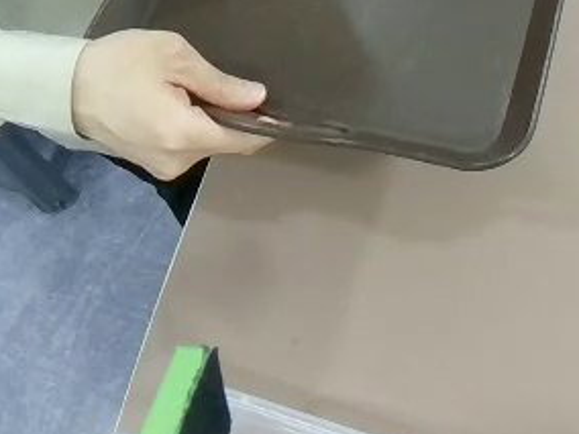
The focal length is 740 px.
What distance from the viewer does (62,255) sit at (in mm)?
1618

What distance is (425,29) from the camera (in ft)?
1.48

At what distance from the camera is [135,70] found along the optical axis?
390 mm

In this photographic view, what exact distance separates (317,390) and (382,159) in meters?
0.20

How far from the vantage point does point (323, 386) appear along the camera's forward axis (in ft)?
1.83

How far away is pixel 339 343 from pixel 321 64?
8.75 inches

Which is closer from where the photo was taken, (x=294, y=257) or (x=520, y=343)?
(x=520, y=343)

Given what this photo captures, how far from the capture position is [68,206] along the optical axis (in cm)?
165.7

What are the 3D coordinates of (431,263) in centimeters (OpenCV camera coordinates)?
(11.0, 3.8, 57.1)

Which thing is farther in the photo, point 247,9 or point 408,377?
point 408,377

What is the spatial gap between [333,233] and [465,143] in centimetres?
19.9

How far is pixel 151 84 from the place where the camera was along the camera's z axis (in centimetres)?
38.9

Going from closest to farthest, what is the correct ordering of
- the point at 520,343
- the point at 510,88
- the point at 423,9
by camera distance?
the point at 510,88 < the point at 423,9 < the point at 520,343

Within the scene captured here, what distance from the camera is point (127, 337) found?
1.54m

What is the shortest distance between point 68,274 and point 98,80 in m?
1.29

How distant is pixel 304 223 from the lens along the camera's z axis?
0.60 m

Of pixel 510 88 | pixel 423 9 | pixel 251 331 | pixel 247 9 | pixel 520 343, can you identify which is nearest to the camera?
pixel 510 88

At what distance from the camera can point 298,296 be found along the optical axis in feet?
1.91

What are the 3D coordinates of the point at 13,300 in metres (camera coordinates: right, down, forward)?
(-0.633, 0.198, 1.602)

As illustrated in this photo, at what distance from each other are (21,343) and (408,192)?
123.6cm

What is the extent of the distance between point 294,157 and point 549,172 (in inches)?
8.42

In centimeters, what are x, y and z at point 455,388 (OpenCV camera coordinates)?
(12.1, 13.1, 53.6)

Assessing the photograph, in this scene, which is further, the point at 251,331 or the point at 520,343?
the point at 251,331
